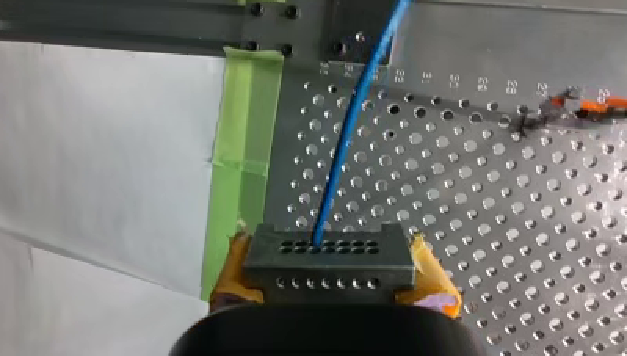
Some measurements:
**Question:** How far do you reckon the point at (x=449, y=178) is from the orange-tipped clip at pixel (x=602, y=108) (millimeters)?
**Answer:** It's about 171 mm.

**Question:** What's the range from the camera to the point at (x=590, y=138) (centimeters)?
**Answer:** I'd estimate 32.6 cm.

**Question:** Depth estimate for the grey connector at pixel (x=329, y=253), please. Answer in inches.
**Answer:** The grey connector at pixel (x=329, y=253) sits about 4.6 in away.

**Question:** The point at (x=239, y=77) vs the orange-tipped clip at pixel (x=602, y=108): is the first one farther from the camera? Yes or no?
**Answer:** Yes.

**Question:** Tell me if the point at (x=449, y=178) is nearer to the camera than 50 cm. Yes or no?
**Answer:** Yes.

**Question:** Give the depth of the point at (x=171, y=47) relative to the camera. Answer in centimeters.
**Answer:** Depth: 41.3 cm.

